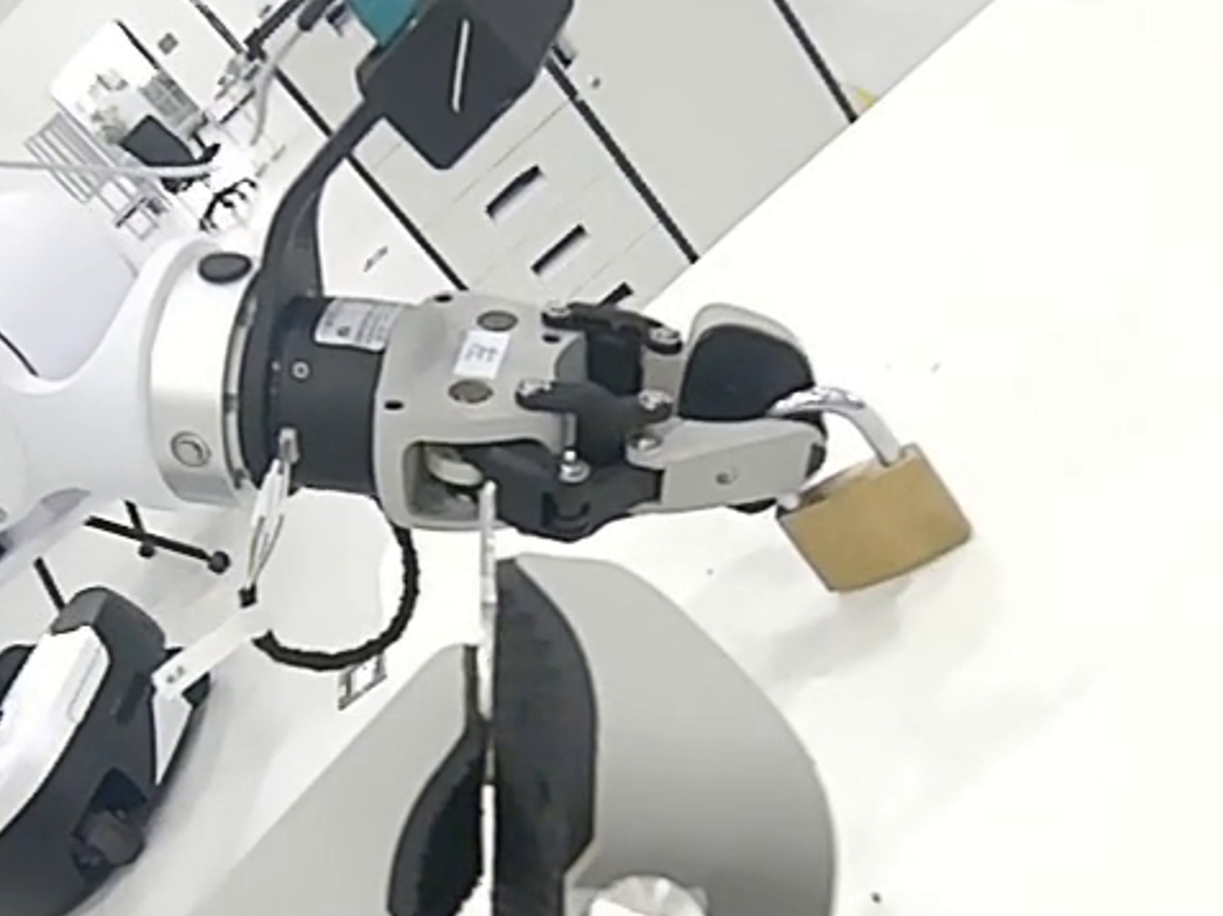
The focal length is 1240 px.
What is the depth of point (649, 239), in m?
1.728
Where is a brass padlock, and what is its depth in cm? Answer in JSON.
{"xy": [875, 519], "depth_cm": 33.9}
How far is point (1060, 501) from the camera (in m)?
0.318
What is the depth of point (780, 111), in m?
1.685
